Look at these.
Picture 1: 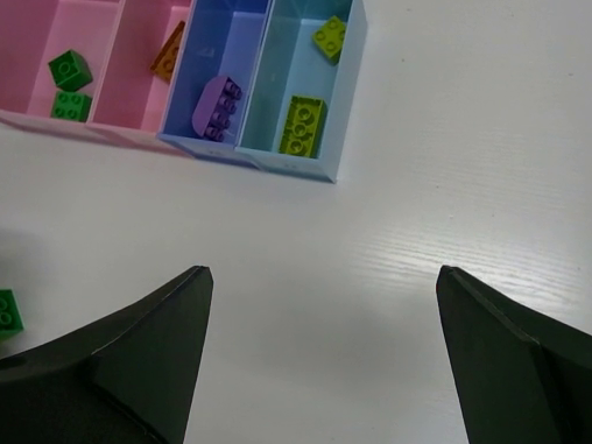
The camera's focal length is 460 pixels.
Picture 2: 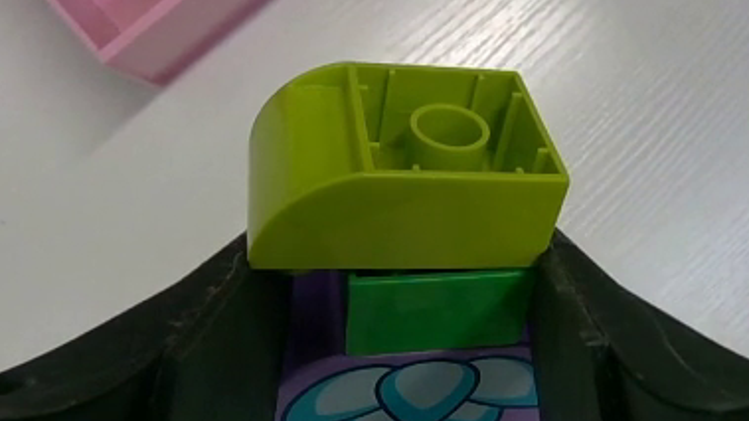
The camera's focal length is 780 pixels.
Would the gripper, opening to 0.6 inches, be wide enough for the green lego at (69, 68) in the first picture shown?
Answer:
nope
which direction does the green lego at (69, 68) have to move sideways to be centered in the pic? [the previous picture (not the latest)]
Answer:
right
